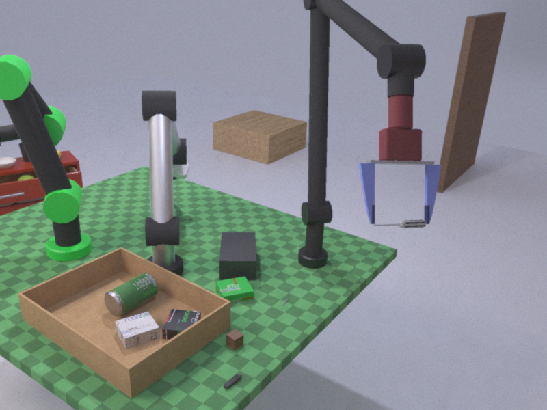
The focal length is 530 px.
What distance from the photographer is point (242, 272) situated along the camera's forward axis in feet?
4.826

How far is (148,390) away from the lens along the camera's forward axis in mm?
1089

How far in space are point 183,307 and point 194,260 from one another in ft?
0.790

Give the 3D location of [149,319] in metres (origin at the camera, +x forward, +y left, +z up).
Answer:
(1.250, 0.292, -0.269)

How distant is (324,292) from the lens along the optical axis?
1.447 metres

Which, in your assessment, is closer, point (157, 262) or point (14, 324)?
point (14, 324)

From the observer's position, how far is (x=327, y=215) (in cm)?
150.2

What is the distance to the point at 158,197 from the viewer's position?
4.643 ft

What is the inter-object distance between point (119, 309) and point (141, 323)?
80mm

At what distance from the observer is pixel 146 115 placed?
1.398 meters

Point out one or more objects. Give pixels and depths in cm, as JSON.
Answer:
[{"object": "box", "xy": [137, 329], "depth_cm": 121.4}, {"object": "can", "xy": [130, 294], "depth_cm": 129.7}]

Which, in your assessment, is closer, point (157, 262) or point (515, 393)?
point (157, 262)

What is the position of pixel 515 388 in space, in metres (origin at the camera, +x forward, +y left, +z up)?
(2.038, -0.930, -0.704)

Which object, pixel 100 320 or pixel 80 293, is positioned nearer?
pixel 100 320

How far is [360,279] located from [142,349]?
64.0cm

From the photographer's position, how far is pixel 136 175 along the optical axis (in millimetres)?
2160

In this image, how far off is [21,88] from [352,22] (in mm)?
823

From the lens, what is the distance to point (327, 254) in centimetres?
157.1
